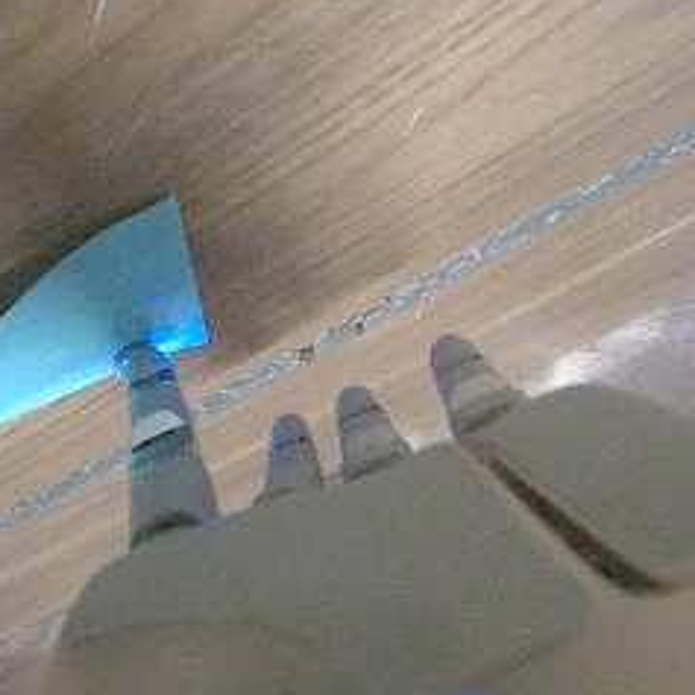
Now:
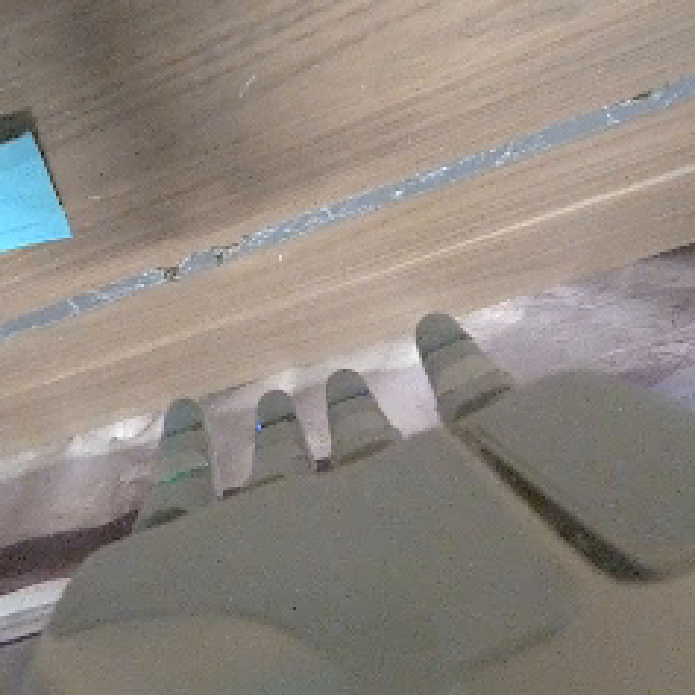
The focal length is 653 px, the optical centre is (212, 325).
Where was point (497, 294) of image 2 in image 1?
[634, 311]
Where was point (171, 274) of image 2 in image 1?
[306, 355]
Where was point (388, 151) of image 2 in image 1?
[548, 169]
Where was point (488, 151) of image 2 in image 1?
[653, 148]
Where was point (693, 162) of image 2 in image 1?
out of view
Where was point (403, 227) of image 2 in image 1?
[549, 254]
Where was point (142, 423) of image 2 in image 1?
hidden
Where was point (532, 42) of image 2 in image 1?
out of view
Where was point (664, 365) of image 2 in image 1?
out of view
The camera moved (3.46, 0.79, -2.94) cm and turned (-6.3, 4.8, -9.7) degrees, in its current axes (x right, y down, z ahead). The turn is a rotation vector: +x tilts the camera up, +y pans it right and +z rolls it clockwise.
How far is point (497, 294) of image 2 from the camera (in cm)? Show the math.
Match in image 1: (634, 311)
Lens distortion: small
Corrected for the turn = (634, 311) rotated by (6.3, -4.8, 9.7) degrees = (564, 305)
Parallax in x = 564 - 497 = 67 px
Pixels from centre = 564 - 212 = 352 px
Depth = (focal length * move right - pixels from centre * move ahead) / parallax = (653 * 3.46 - 352 * (-2.94)) / 67 = (2259.38 - (-1034.88)) / 67 = 3294.26 / 67 = 49.2 cm
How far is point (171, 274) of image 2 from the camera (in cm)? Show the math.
Match in image 1: (306, 355)
Lens distortion: small
Corrected for the turn = (306, 355) rotated by (6.3, -4.8, 9.7) degrees = (251, 294)
Parallax in x = 251 - 171 = 80 px
Pixels from centre = 251 - 212 = 39 px
Depth = (focal length * move right - pixels from centre * move ahead) / parallax = (653 * 3.46 - 39 * (-2.94)) / 80 = (2259.38 - (-114.66)) / 80 = 2374.04 / 80 = 29.7 cm
